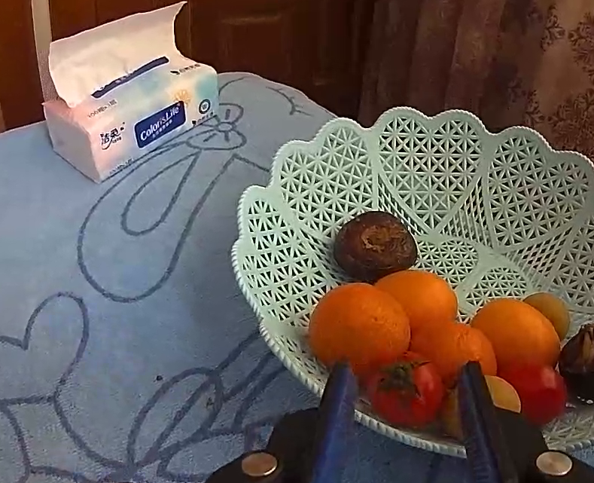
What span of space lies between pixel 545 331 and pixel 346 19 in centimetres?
106.4

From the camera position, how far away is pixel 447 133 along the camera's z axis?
27.5 cm

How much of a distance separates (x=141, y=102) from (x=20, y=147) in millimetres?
147

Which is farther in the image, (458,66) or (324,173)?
(458,66)

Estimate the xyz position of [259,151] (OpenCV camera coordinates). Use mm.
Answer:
(-30, -67, 345)

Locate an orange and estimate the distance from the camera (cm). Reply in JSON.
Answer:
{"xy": [360, 326], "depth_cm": 16.6}

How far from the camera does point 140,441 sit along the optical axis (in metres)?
0.178

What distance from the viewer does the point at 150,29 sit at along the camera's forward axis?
34.7 centimetres

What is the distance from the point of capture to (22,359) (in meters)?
0.205

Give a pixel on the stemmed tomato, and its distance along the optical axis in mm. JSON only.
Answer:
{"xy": [405, 392], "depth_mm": 143}

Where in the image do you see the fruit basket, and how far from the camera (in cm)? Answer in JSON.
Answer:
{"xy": [449, 168], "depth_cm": 27.9}

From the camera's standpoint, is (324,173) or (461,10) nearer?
(324,173)

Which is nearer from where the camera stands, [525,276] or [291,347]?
[291,347]

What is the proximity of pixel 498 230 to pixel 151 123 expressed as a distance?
0.857 ft

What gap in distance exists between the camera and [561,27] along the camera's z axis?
0.607 m

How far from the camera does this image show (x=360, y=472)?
168mm

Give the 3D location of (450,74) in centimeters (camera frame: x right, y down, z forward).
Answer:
(25.5, -29.3, 73.6)

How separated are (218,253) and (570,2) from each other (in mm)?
687

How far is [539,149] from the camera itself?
255 mm

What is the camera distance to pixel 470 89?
722 mm

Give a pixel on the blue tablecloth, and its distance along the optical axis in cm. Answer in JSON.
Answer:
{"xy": [35, 364], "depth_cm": 20.3}

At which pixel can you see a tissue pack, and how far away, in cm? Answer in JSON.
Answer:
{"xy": [132, 115], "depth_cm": 32.1}
